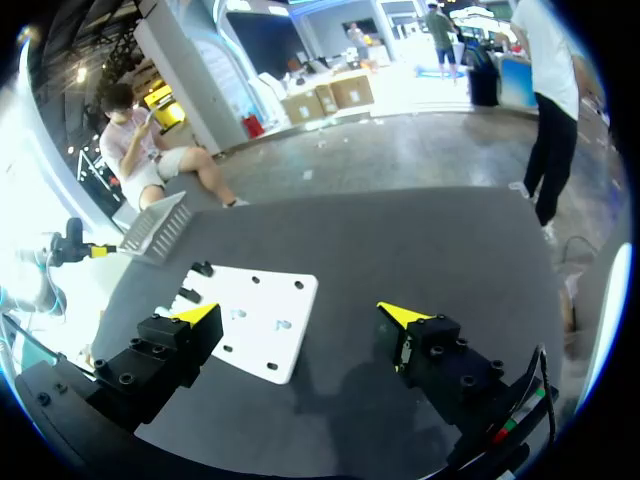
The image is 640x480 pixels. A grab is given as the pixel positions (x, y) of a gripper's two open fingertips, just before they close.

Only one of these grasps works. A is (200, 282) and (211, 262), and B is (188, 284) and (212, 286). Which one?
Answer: A

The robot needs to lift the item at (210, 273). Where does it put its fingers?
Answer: [[205, 281], [214, 263]]

